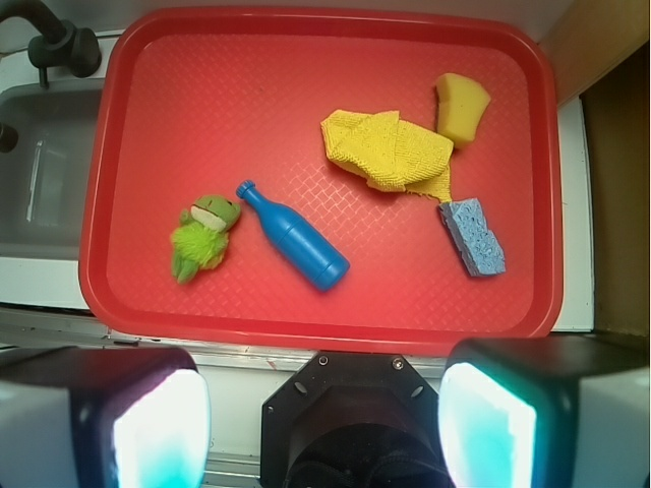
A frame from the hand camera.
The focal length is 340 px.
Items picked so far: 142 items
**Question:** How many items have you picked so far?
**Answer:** I have picked 142 items so far.

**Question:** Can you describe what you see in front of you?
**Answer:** I see a red tray holding a green plush toy, a blue bottle, a yellow cloth, a yellow sponge and a blue sponge. Part of a grey sink with a dark faucet is visible on the left, and my gripper's two glowing fingers are at the bottom.

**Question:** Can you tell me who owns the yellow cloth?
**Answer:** I can't tell who owns it from the photo.

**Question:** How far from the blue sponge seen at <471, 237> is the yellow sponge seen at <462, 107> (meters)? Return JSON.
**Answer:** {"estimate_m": 0.113}

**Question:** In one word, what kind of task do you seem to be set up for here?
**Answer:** Sorting

